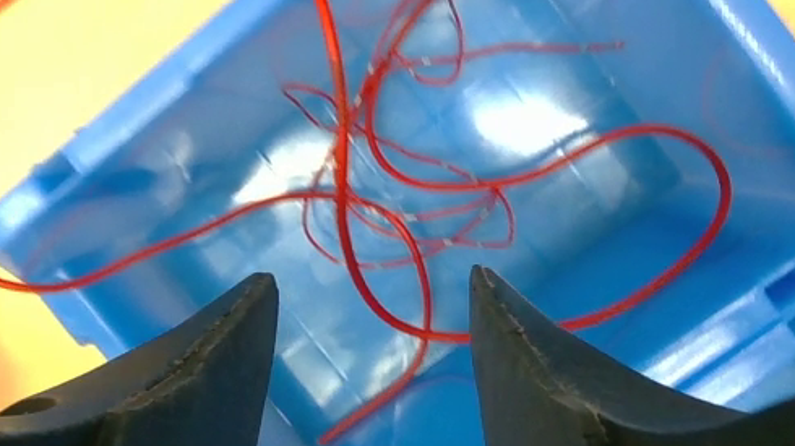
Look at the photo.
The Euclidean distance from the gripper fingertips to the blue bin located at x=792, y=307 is 107 mm.
